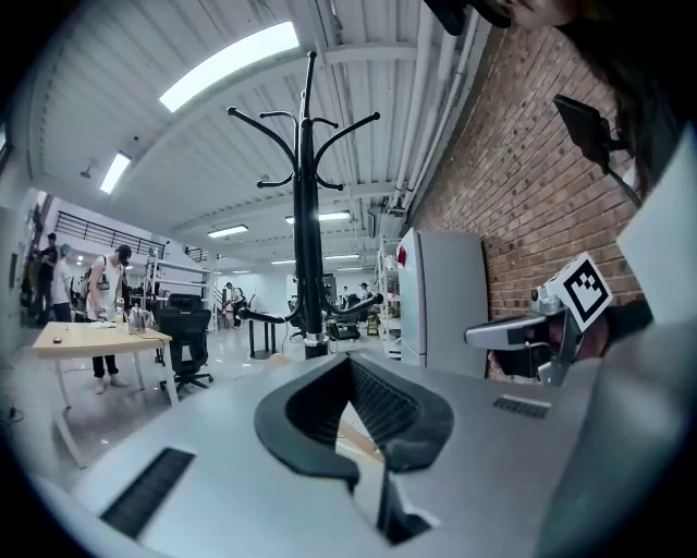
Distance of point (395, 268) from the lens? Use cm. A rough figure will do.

Roughly 248 cm from the viewpoint.

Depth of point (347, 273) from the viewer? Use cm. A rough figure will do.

It's roughly 426 cm from the lens.

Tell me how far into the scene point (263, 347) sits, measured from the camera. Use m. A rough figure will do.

Its depth is about 3.07 m.

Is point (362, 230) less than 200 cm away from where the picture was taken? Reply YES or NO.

NO

